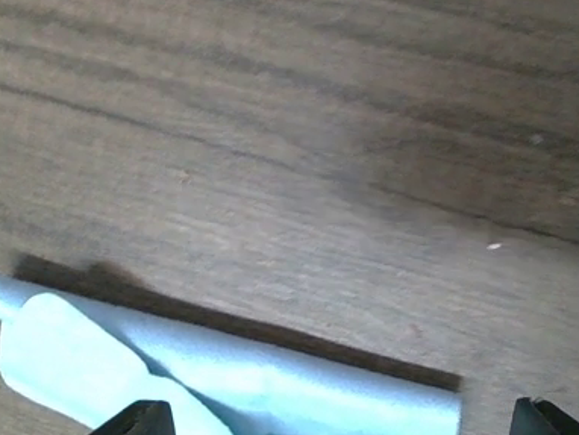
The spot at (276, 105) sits 6.0 in from the camera.
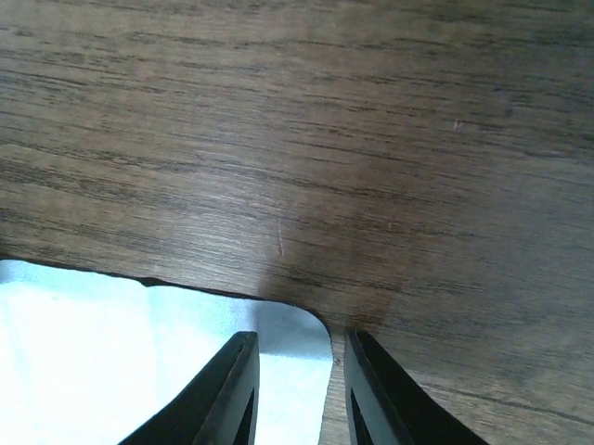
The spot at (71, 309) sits 4.2 in from the camera.
